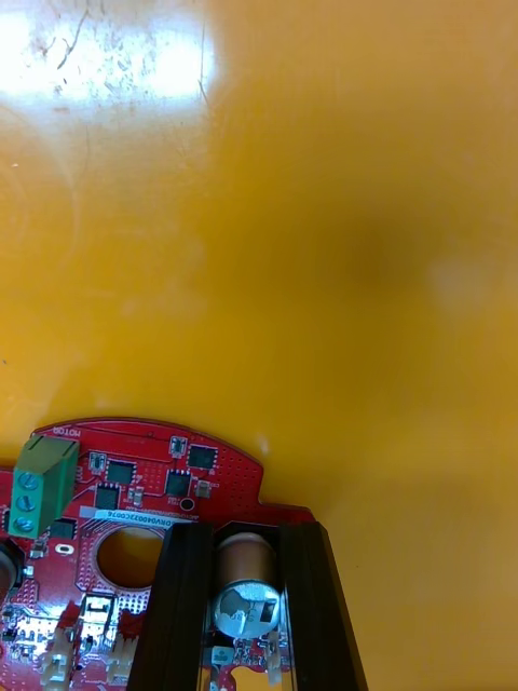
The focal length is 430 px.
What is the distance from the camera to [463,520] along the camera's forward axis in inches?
4.49

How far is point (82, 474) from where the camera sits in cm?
9.6

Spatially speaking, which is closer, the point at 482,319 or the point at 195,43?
the point at 195,43

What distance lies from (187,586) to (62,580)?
4.0cm

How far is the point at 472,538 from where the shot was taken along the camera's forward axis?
0.12m

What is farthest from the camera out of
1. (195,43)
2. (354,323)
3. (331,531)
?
(331,531)

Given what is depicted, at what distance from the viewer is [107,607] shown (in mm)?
103

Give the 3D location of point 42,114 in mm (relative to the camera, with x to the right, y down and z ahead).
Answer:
(-36, -38, 73)

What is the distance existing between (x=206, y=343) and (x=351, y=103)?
53 millimetres

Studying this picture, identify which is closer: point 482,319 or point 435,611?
point 482,319

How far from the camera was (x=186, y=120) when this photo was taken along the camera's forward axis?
2.92 inches

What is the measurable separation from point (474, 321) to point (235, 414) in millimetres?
56

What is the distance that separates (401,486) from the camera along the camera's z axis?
4.27 inches

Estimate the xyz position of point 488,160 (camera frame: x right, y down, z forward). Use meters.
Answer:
(0.045, -0.033, 0.079)

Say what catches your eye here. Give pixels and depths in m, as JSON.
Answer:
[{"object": "gripped circuit board", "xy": [139, 502], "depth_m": 0.098}]

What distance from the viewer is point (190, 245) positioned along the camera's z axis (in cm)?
8.3

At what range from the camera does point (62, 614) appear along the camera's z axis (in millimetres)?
103

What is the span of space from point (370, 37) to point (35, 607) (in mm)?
141
